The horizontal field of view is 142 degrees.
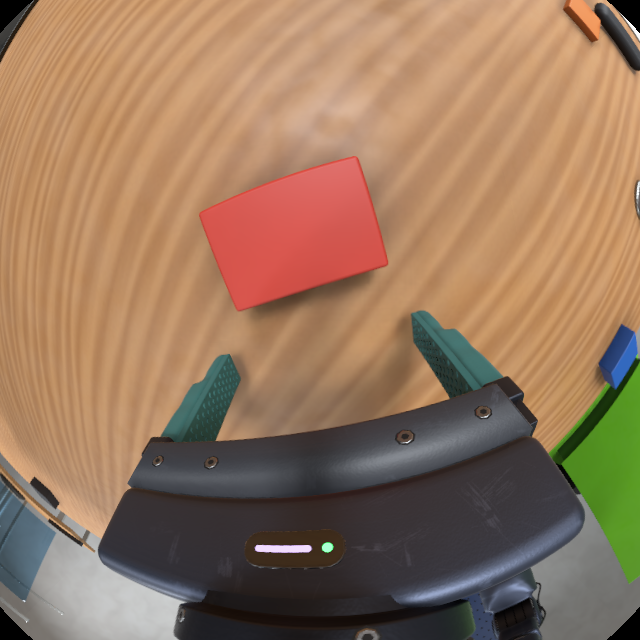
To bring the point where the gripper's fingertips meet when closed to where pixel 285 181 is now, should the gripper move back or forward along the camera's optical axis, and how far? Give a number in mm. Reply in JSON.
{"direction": "back", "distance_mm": 48}

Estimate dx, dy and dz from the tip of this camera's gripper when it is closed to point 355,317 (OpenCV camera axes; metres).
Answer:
(0.022, -0.019, 0.014)

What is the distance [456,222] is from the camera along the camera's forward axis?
141mm

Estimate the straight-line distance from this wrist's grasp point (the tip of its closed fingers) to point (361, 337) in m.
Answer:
0.034

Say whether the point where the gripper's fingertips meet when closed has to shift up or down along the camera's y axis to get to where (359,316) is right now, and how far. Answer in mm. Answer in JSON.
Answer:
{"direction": "up", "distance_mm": 19}

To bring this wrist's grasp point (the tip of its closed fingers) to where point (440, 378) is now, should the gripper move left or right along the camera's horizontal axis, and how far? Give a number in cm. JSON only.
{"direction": "right", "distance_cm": 5.6}

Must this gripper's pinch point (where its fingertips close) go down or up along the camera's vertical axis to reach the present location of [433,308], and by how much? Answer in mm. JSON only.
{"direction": "up", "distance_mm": 25}

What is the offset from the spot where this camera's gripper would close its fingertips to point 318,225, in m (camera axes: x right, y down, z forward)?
(-0.001, -0.060, -0.040)

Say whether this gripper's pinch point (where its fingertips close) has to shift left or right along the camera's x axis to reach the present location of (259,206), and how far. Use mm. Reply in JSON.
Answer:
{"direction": "left", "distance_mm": 28}

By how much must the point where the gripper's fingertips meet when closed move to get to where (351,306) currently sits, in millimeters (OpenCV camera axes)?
(19, -26, 11)

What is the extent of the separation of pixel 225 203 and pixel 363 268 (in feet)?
0.237

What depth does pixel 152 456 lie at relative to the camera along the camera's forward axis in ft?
0.203

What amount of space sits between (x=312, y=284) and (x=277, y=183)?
5.0 cm

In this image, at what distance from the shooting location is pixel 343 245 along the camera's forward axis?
115mm

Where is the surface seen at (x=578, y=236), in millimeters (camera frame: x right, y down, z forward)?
(226, -73, 137)

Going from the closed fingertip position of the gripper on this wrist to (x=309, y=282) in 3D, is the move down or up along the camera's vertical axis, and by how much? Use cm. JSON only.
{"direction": "up", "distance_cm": 3.5}

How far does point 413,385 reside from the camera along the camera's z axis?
18.8cm

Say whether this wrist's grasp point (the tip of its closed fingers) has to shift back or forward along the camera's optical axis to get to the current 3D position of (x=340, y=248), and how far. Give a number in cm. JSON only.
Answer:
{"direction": "back", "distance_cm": 3.6}

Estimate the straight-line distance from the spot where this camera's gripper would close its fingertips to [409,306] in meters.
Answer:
0.065

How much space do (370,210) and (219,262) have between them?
7.5 centimetres
